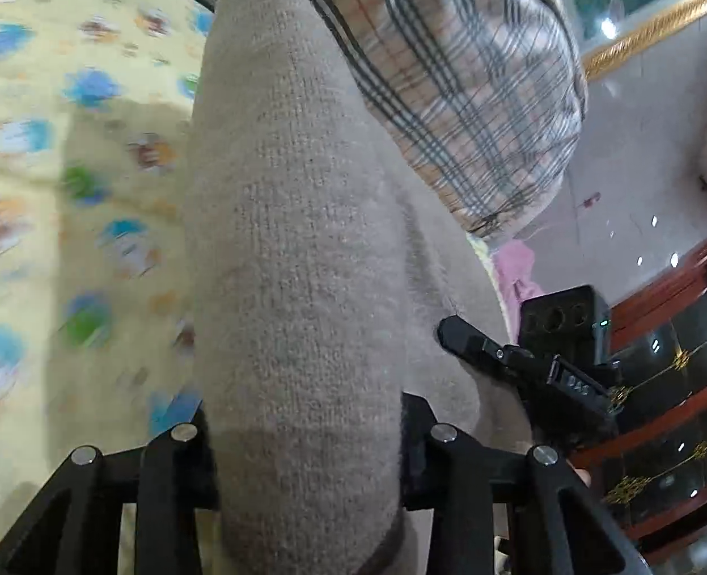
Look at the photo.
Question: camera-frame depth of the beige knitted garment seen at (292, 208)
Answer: 82 mm

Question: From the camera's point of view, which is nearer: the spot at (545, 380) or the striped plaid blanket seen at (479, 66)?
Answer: the spot at (545, 380)

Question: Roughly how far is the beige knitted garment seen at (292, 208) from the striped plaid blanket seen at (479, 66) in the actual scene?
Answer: 442 mm

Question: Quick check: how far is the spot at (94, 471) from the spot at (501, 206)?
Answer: 777 mm

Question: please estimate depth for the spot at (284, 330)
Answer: 76 mm

